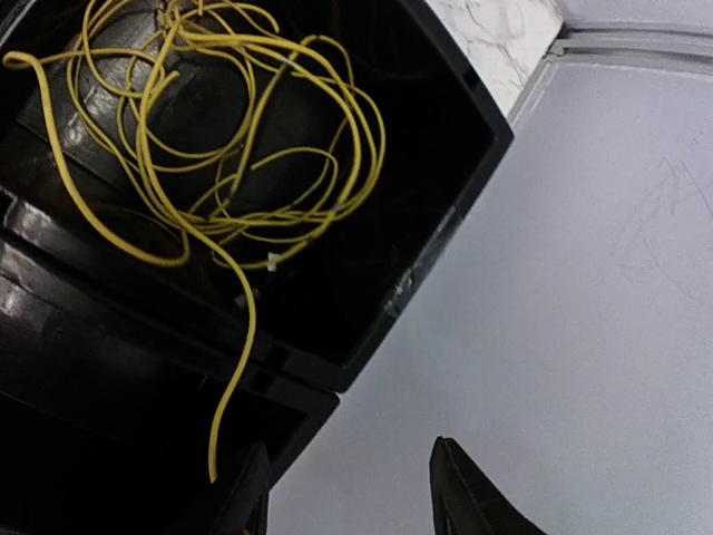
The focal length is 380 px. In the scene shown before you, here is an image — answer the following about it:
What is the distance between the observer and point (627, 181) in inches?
8.42

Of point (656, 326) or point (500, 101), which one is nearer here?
point (656, 326)

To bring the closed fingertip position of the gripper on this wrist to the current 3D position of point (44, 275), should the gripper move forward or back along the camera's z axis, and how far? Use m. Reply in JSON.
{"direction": "back", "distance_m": 0.023}

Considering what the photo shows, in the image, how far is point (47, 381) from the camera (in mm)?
143

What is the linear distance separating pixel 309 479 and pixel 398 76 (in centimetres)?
28.7

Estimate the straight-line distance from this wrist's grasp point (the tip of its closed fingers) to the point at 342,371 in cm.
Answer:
3.9

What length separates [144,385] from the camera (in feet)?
0.56

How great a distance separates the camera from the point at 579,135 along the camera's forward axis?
0.26 m

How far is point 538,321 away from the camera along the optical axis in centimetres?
22.2

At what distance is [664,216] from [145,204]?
0.948 ft

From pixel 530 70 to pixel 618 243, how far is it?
0.462 ft

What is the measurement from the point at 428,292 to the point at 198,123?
0.21 metres

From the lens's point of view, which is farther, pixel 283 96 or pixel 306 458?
pixel 306 458

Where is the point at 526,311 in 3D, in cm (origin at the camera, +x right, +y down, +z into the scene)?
(11.7, 3.1, 23.1)

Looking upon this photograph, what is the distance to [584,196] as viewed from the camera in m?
0.23

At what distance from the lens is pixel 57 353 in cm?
14.3

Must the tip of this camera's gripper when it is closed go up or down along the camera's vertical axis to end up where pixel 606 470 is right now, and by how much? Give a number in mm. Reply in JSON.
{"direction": "down", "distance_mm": 57}

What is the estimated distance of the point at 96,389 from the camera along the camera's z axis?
158 mm

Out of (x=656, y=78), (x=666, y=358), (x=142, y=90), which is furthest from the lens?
(x=656, y=78)

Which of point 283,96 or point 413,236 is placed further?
point 283,96

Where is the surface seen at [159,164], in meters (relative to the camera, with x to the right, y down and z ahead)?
(-0.079, -0.042, 0.145)

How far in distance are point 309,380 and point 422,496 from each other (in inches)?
6.09

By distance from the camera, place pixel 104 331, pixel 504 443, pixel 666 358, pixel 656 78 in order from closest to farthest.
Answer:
pixel 104 331 → pixel 666 358 → pixel 504 443 → pixel 656 78

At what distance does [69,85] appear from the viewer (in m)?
0.11

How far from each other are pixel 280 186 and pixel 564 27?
1.052ft

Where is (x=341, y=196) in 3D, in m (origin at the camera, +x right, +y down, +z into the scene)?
(-0.003, -0.031, 0.173)

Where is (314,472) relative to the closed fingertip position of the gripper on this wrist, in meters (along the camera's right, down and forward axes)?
(-0.027, 0.114, 0.182)
